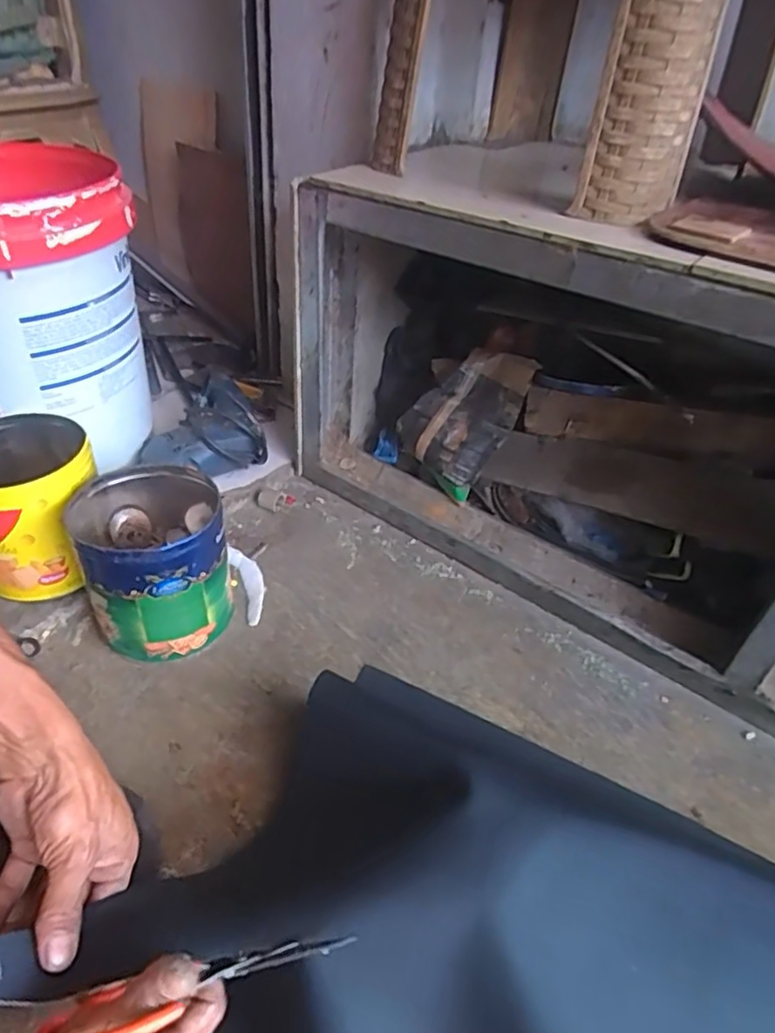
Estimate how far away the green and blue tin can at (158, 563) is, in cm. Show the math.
Endpoints: (148, 466), (148, 662)
Physical size ~ 21.1 cm
Size in pixels = 662 - 466 = 196 px
Focal length ~ 630 px
Depth = focal length * physical size / size in pixels = 630 * 21.1 / 196 = 67.8 cm
